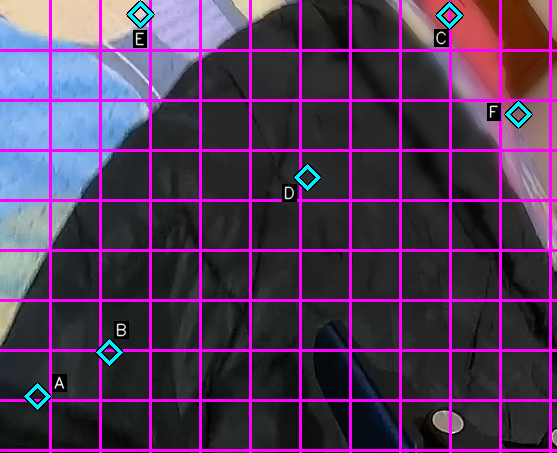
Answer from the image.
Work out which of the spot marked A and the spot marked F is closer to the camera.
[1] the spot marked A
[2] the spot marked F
1
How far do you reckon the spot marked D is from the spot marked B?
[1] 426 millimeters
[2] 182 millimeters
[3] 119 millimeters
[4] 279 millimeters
3
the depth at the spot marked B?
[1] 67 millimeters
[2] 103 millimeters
2
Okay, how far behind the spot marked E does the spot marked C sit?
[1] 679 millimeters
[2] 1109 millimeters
2
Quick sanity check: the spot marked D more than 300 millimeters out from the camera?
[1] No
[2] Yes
1
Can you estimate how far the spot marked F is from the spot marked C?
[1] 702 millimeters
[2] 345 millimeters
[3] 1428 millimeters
1
